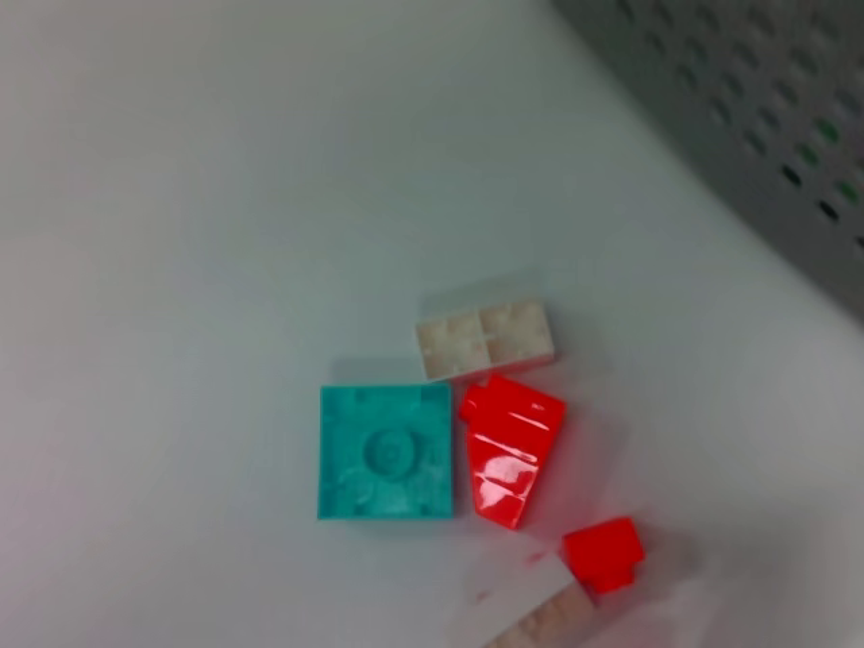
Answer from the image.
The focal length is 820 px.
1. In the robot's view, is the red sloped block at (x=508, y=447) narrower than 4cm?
yep
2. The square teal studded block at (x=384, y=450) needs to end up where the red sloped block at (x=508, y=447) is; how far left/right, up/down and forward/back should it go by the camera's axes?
right 2.9cm, then up 0.1cm, then back 0.5cm
